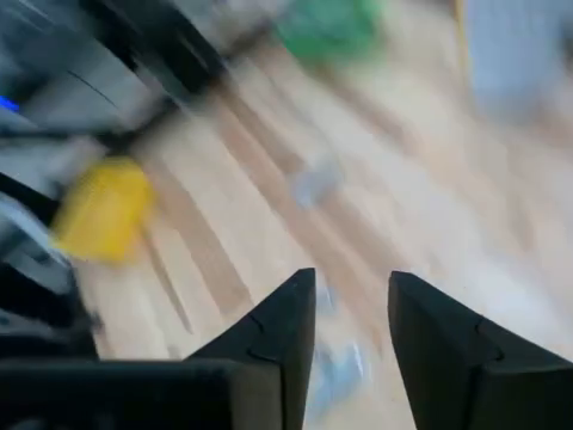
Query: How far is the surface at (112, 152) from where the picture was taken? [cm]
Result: about 73.1 cm
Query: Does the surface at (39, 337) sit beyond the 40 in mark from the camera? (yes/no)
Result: yes
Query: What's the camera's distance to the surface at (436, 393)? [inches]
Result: about 2.8 in
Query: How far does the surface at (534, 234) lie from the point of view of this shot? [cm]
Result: about 37.6 cm
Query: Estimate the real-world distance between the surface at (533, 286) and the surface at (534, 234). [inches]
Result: about 2.2 in
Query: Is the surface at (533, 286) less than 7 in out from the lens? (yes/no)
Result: no
